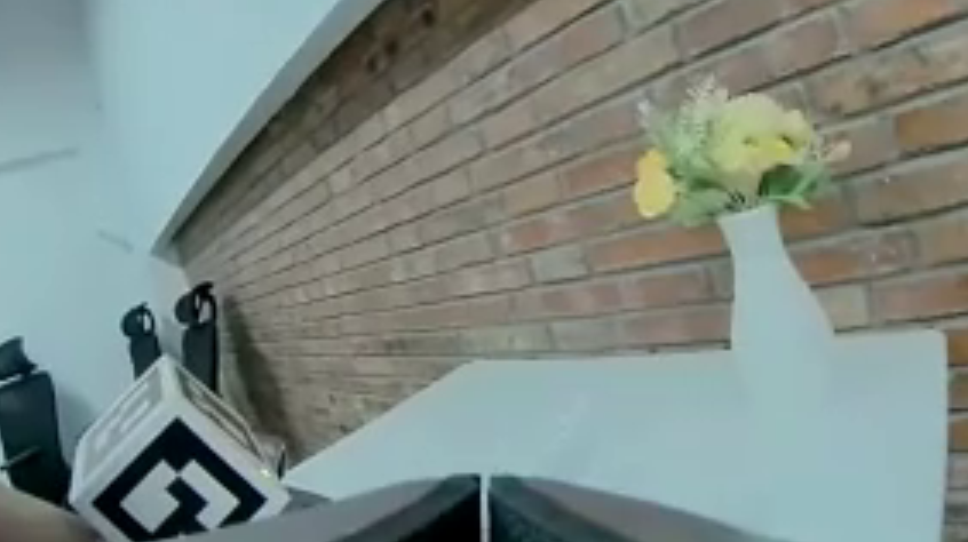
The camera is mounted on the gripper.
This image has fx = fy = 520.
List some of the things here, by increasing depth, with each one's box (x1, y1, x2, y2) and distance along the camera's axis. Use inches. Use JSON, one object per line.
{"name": "white vase", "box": [717, 206, 834, 405], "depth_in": 16.9}
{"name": "yellow flower bouquet", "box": [632, 79, 848, 223], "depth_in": 17.0}
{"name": "black office chair", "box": [175, 281, 220, 394], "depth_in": 74.7}

